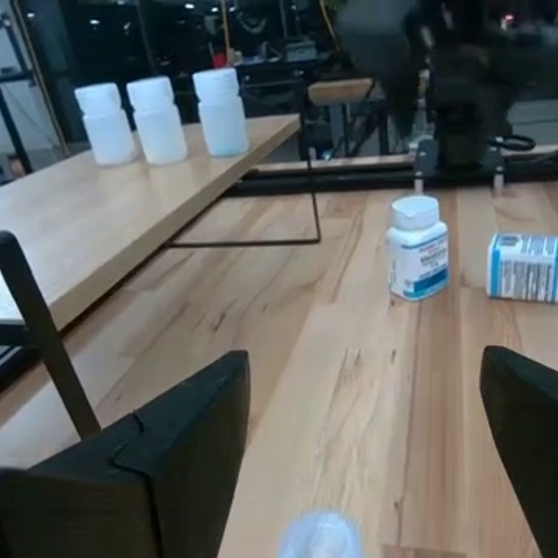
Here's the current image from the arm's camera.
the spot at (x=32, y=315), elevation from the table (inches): 6.0
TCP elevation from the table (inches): 6.6
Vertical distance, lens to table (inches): 9.4
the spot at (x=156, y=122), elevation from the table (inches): 7.0
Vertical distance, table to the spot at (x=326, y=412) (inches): 0.0
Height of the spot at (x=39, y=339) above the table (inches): 5.7
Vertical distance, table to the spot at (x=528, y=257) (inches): 1.6
